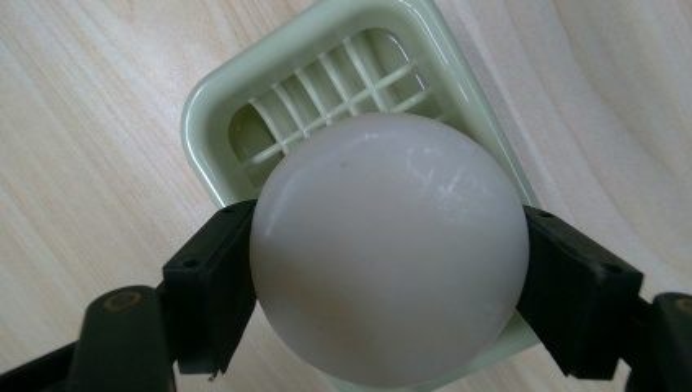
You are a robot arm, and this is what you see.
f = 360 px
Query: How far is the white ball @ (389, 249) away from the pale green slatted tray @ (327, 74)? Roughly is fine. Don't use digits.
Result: seven centimetres
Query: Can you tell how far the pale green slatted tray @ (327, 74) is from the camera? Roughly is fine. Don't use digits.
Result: twelve centimetres
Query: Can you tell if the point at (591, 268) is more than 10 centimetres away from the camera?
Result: no
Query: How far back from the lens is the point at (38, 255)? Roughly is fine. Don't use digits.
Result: fifteen centimetres
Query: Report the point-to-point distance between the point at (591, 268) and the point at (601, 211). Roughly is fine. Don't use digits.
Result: eight centimetres
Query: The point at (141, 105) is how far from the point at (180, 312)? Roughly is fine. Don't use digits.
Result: ten centimetres
